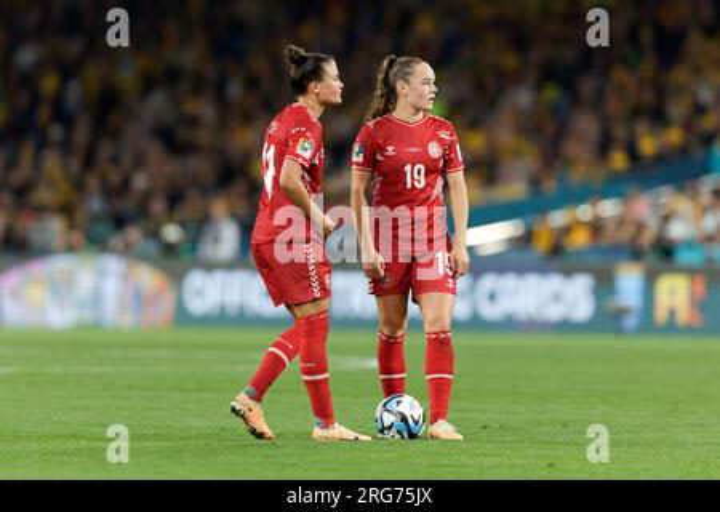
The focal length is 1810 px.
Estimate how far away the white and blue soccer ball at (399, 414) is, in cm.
1164.8
